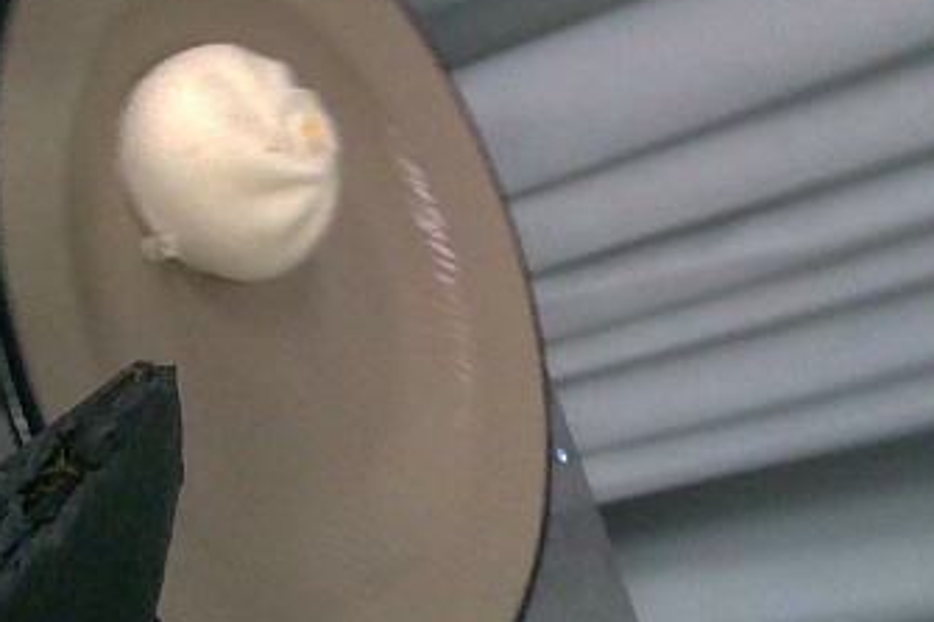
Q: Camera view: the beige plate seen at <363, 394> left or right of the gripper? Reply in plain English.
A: Relative to the gripper, the beige plate seen at <363, 394> is on the left.
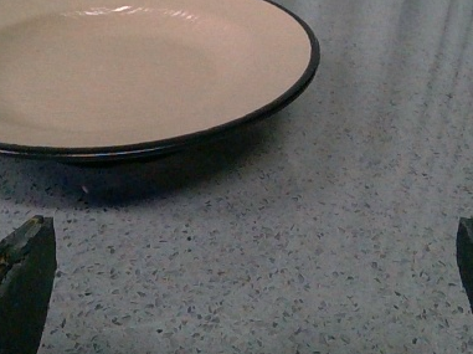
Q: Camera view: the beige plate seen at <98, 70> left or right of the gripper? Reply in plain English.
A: Relative to the gripper, the beige plate seen at <98, 70> is on the left.
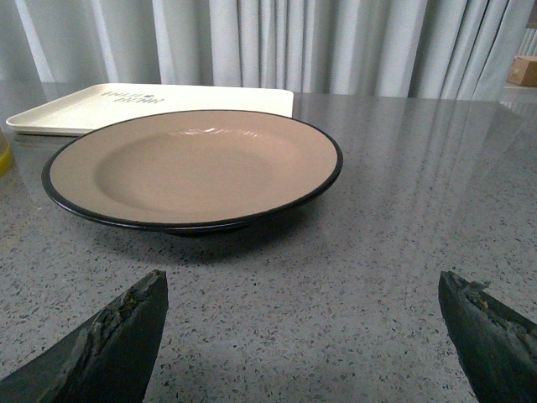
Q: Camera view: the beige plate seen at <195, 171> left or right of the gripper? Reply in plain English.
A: Relative to the gripper, the beige plate seen at <195, 171> is on the left.
